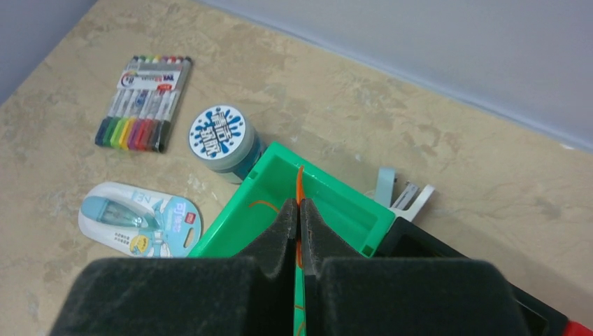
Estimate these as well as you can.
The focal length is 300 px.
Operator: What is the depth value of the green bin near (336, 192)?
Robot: 24.4 centimeters.
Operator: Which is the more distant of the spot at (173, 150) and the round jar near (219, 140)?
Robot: The spot at (173, 150).
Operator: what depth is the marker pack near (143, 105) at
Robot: 39.8 centimeters.
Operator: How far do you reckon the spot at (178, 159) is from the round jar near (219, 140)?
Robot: 11.3 centimeters.
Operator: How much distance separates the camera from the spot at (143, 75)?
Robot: 41.3 centimeters.
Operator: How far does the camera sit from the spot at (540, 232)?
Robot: 27.5 centimeters.
